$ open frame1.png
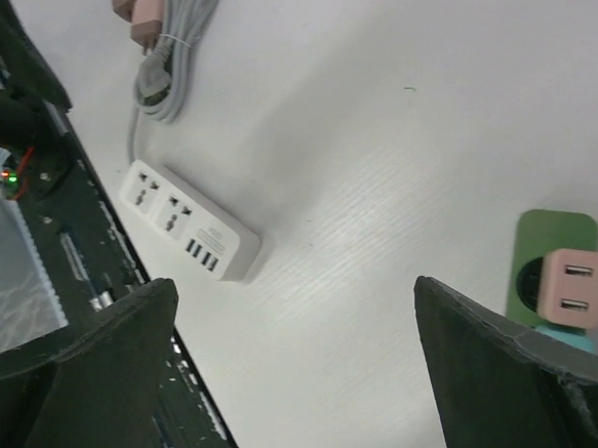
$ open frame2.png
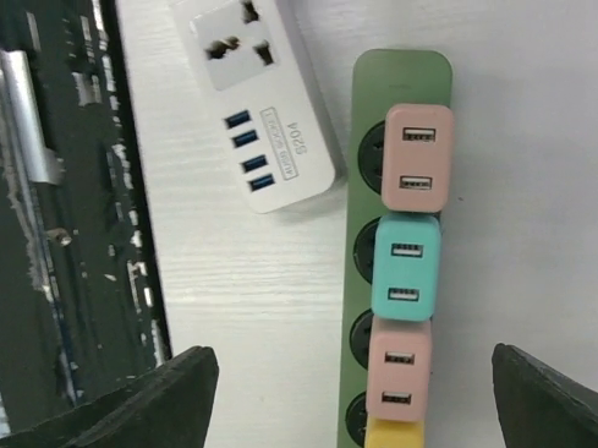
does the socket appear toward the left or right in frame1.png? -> left
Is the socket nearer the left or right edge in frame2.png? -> right
